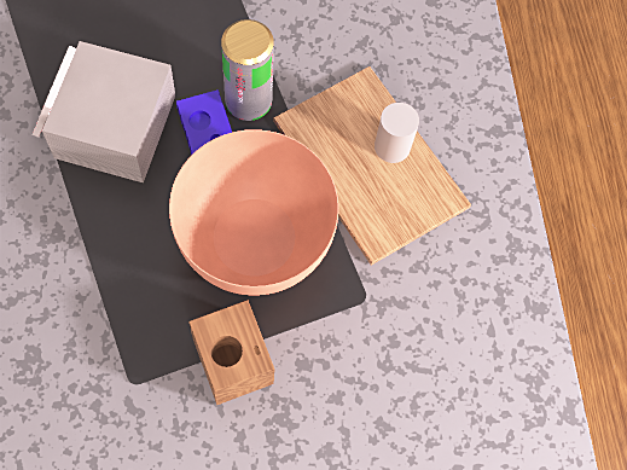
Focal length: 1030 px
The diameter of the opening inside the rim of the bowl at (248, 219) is 6.5 in.
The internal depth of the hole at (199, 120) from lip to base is 0.3 in.
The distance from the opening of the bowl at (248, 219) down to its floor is 3.5 in.
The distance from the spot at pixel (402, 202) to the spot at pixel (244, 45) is 9.5 in.
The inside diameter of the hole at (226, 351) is 1.2 in.
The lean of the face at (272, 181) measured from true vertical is 40°.
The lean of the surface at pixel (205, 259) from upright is 41°.
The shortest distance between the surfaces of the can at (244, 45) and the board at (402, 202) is 0.4 in.
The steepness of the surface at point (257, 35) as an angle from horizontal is 0°.
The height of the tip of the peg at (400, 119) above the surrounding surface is 2.6 in.
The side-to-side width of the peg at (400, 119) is 1.6 in.
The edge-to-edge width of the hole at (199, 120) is 1.0 in.
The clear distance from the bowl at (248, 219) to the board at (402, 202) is 1.1 in.
